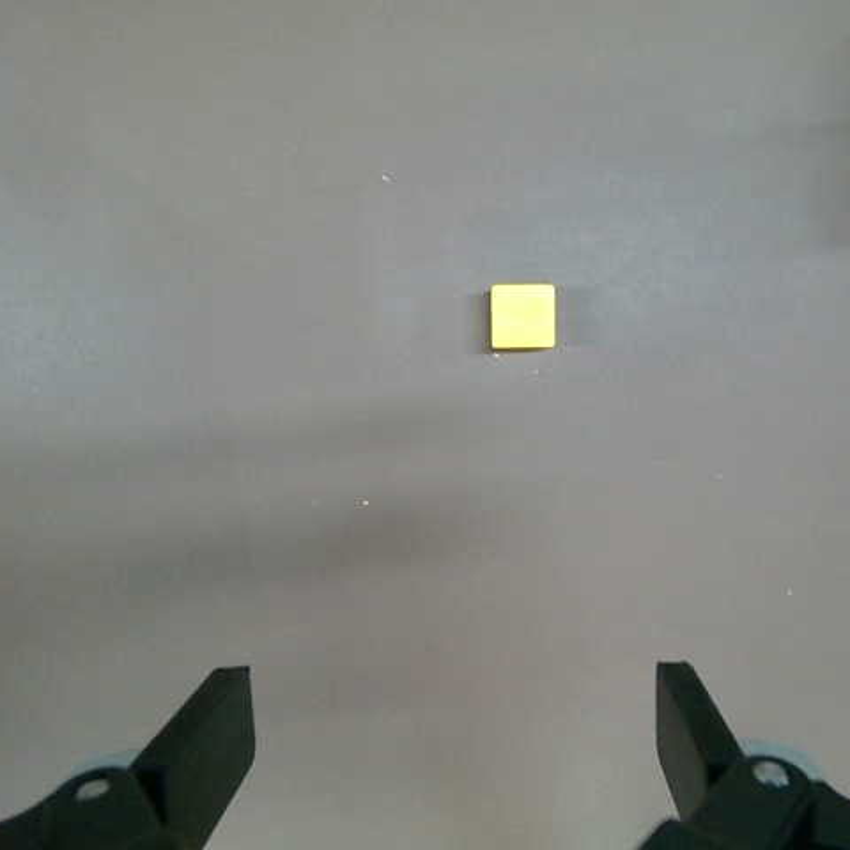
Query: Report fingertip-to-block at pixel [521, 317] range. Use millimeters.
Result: Approx. 404 mm
